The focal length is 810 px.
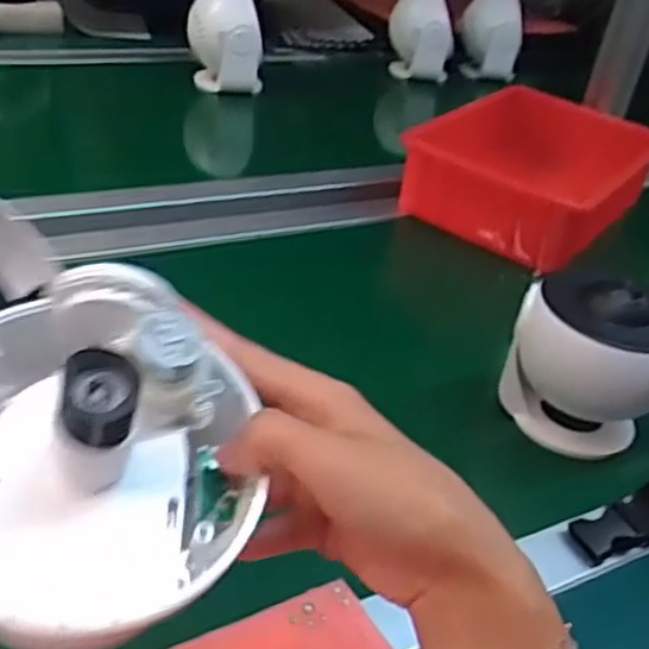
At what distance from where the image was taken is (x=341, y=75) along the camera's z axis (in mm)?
1418

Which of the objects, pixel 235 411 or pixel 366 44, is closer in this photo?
pixel 235 411

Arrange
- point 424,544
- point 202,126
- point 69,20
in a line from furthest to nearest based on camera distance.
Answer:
point 69,20, point 202,126, point 424,544

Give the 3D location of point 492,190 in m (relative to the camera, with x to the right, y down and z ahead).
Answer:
(0.176, -0.140, 0.850)

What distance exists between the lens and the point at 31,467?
0.26m

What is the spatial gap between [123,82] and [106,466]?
105.9 centimetres

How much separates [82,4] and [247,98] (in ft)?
1.35

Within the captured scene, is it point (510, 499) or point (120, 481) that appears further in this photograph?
point (510, 499)

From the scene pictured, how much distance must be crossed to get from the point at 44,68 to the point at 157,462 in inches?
45.12

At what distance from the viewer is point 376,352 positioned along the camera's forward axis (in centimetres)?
94.8

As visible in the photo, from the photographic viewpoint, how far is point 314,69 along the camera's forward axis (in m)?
1.45

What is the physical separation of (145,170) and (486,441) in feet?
2.29

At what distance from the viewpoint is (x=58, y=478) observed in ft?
0.86

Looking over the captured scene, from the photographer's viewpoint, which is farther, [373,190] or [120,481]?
[373,190]

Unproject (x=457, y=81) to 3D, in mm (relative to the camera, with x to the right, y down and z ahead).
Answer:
(235, -432, 1446)

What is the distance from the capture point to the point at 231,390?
0.973ft

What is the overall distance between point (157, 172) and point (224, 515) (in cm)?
103.3

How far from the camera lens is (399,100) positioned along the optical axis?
4.413 ft

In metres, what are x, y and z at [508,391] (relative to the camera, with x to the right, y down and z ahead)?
(0.138, 0.050, 0.605)

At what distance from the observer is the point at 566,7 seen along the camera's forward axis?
186.0 cm

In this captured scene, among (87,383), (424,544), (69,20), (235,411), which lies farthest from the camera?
(69,20)

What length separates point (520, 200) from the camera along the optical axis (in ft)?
2.73

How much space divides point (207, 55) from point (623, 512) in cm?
83.3
